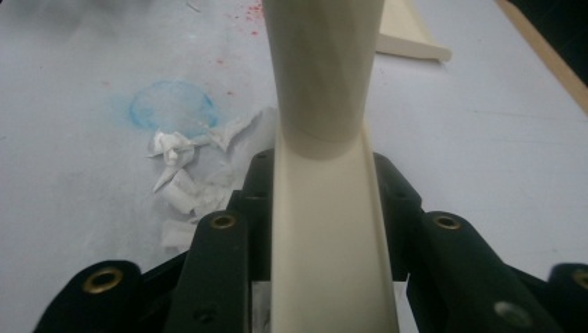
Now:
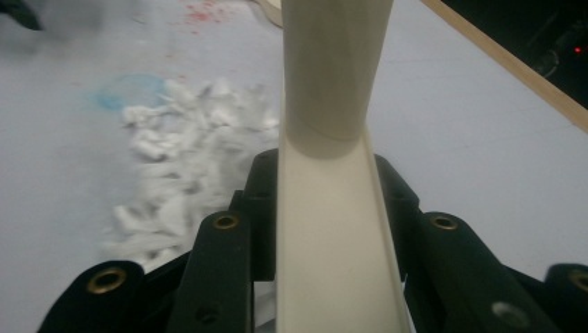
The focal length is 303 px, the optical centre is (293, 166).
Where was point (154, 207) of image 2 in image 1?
hidden
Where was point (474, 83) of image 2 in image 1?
[570, 159]
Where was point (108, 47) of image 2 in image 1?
[152, 38]
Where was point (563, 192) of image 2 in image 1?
out of view
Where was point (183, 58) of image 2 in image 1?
[236, 68]
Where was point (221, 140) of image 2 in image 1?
hidden
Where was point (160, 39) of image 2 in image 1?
[213, 36]
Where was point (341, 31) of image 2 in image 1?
moved
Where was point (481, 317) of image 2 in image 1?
on the gripper
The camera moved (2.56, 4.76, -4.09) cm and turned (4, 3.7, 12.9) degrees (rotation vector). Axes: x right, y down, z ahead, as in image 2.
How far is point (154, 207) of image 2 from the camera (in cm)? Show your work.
Match in image 1: hidden, so can't triangulate
Depth by eye ≈ 16.0 cm
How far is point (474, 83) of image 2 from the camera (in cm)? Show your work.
Match in image 1: (570, 159)
Lens distortion: small
With the camera's turn undone = (570, 159) rotated by (-4, -3.7, -12.9) degrees = (529, 124)
Disparity in x = 529 - 474 = 55 px
Pixels from centre = 529 - 293 = 236 px
Depth = (focal length × move right - pixels from centre × move ahead) / disparity = (303 × 2.56 - 236 × (-4.09)) / 55 = (775.68 - (-965.24)) / 55 = 1740.92 / 55 = 31.7 cm
